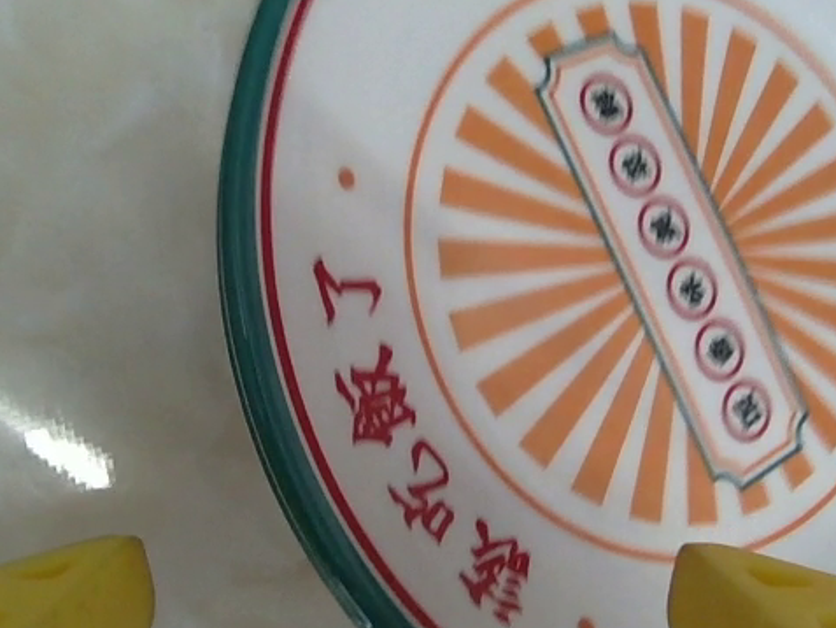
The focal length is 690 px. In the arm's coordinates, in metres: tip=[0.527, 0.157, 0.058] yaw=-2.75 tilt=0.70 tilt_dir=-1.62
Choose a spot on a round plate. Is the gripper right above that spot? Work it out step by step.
Round plate: at (598, 213)
Spot straight below the gripper: (388, 563)
Error right in the picture ≈ 0.050 m
Error up in the picture ≈ 0.065 m
Picture right, in the arm's axes = (cos(yaw), sin(yaw)) = (cos(-2.75), sin(-2.75)) = (-0.924, -0.382)
Picture up, in the arm's axes = (-sin(yaw), cos(yaw)) = (0.382, -0.924)
Move = error right × picture right + error up × picture up = 0.050 × (-0.924, -0.382) + 0.065 × (0.382, -0.924) = (-0.021, -0.079) m
New position = tip + move = (0.527, 0.157) + (-0.021, -0.079) = (0.506, 0.078) m
Distance to move = √((-0.021)² + (-0.079)²) = 0.082 m
Lined up (within 0.02 m)? 0.082 ≥ 0.02, so no
